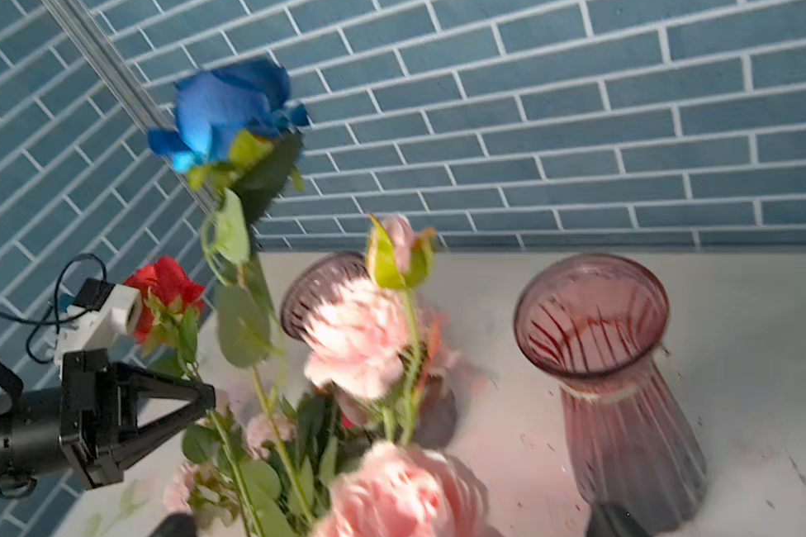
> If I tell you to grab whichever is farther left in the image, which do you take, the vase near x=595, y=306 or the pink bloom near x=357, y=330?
the pink bloom
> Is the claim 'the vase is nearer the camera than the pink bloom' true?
no
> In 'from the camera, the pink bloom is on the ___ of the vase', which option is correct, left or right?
left
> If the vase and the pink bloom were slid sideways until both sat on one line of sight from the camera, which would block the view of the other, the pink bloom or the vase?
the pink bloom
